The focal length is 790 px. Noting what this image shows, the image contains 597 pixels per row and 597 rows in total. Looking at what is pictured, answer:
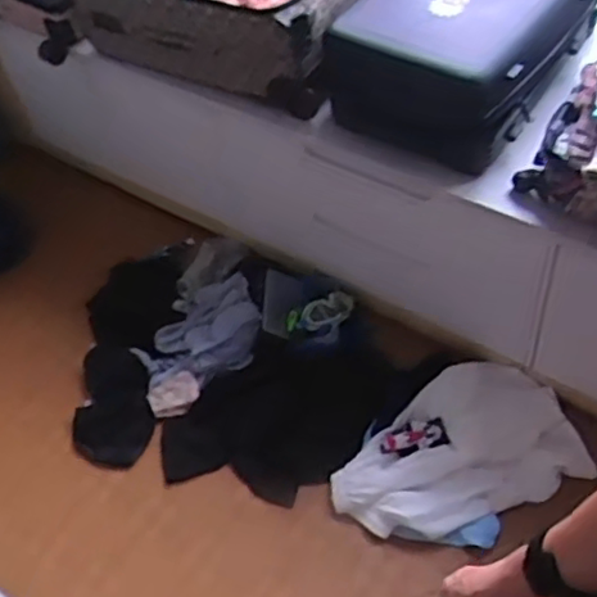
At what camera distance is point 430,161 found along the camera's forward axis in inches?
58.07

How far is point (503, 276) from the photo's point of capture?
1517 mm

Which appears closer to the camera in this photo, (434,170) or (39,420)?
(434,170)

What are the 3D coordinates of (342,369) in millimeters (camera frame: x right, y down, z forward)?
(101, 163, 1835)

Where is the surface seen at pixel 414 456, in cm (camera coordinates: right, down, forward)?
(23.8, 32.5, 164.6)

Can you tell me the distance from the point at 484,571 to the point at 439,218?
835mm

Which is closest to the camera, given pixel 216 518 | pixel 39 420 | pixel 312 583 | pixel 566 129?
pixel 566 129

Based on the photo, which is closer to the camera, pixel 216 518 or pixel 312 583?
pixel 312 583

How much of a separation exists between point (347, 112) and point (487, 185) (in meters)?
0.311

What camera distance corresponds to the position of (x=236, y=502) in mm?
1721

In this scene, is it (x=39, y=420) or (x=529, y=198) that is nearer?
(x=529, y=198)

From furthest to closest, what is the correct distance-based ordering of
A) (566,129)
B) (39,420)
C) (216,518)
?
1. (39,420)
2. (216,518)
3. (566,129)

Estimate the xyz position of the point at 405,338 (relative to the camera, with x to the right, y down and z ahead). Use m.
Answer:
(0.255, 0.095, 1.898)

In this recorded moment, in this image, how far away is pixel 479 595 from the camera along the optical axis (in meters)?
0.714

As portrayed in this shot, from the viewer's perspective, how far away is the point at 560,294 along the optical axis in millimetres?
1466

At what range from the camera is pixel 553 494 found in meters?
1.604

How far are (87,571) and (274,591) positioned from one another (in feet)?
1.499

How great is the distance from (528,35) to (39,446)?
1.403 metres

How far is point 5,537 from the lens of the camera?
177.3 centimetres

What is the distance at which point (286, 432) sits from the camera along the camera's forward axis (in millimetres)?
1815

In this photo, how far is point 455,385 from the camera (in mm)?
1734

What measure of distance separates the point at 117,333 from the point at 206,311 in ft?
0.816

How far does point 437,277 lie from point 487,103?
0.346 metres
